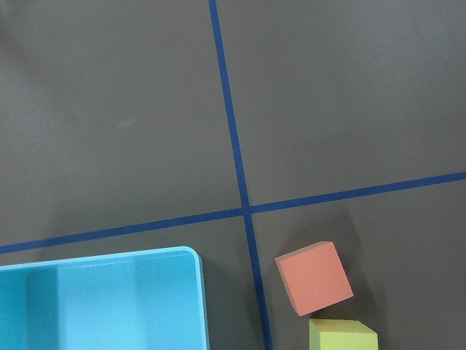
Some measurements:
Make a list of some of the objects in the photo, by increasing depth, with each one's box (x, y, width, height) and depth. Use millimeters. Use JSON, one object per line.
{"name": "yellow cube", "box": [309, 319, 69, 31], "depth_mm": 365}
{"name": "red cube", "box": [275, 241, 78, 75], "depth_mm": 374}
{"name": "blue plastic bin", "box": [0, 247, 209, 103], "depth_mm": 427}

